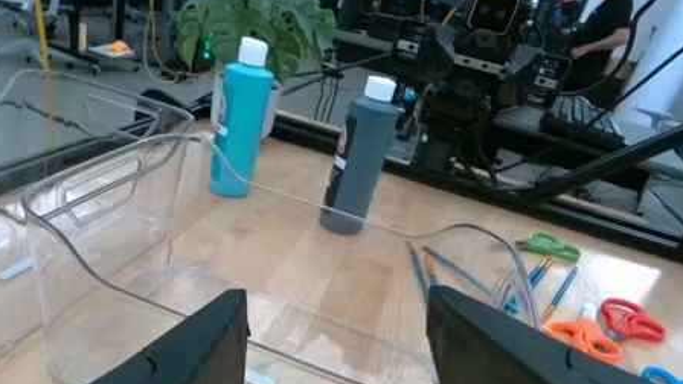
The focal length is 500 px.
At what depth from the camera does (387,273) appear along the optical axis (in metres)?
0.464

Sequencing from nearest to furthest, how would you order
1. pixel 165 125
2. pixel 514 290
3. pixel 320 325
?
1. pixel 320 325
2. pixel 514 290
3. pixel 165 125

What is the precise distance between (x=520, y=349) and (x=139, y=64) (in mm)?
5186

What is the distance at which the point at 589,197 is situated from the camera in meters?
0.802

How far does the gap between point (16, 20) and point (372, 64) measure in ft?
16.450

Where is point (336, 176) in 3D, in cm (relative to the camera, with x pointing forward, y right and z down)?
(50.3, -0.7, -1.6)

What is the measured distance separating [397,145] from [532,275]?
0.340 metres

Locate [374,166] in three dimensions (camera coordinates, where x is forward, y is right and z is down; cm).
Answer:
(49.5, 3.1, -2.4)

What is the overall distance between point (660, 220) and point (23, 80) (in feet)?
12.187

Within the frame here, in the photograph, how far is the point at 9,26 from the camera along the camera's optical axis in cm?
458.3

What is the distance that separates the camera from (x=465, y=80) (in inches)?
23.11

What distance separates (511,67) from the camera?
1.733 feet

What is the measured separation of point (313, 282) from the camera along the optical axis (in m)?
0.415

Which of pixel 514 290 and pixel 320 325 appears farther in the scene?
pixel 514 290

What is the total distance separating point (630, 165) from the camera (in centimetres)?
68.3

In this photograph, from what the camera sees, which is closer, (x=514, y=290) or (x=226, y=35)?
(x=514, y=290)

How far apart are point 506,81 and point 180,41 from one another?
1.256 ft

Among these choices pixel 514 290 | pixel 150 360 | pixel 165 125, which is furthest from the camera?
pixel 165 125

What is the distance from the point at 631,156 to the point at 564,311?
11.76 inches

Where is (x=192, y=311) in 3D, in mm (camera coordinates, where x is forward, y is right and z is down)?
(335, -105, 84)

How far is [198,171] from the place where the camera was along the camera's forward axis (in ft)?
1.866

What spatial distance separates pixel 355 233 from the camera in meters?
0.524

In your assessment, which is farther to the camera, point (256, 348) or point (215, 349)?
point (256, 348)
